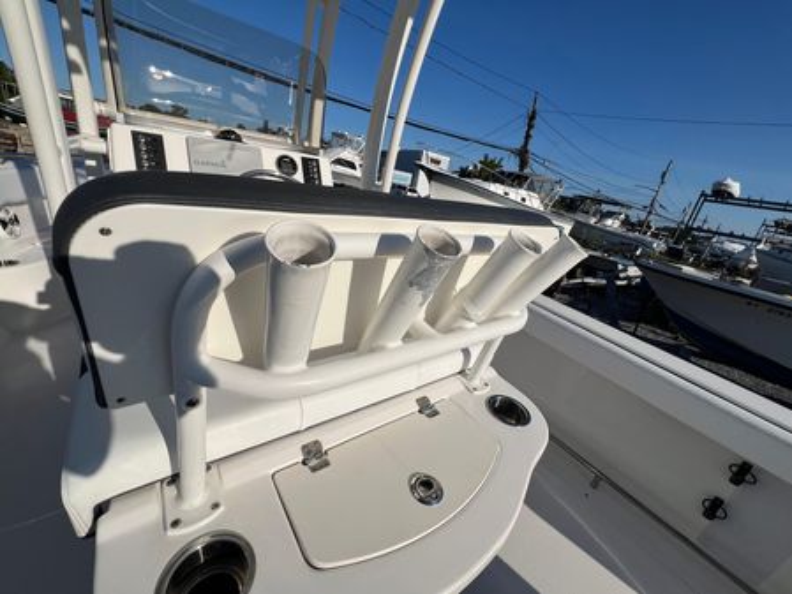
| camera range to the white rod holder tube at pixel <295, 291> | 25.1 in |
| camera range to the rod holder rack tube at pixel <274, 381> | 28.9 in |
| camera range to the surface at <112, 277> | 25.0 in |
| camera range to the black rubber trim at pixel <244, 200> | 26.1 in |
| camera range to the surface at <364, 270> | 37.4 in |
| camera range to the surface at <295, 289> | 24.9 in |
